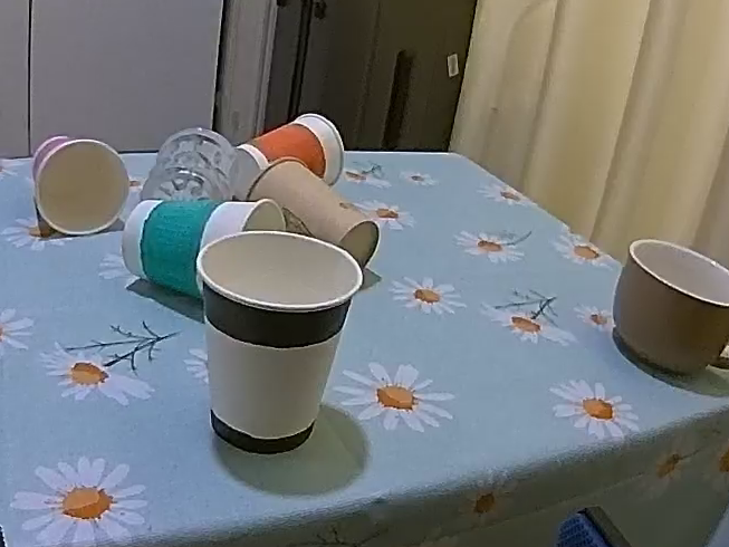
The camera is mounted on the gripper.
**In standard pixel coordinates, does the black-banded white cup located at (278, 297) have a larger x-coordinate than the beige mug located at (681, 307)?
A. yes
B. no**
B.

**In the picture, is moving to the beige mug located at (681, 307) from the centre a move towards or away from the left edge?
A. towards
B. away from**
B.

